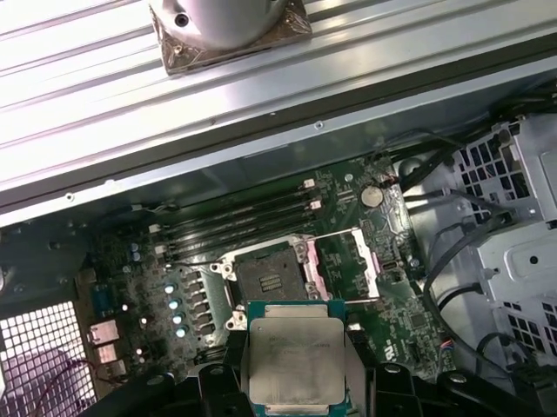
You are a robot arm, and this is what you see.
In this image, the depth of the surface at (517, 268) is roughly 9 inches.
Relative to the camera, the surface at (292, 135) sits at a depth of 7 inches.
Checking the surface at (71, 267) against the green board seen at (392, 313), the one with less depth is the surface at (71, 267).
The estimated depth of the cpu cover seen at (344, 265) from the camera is 13 inches.
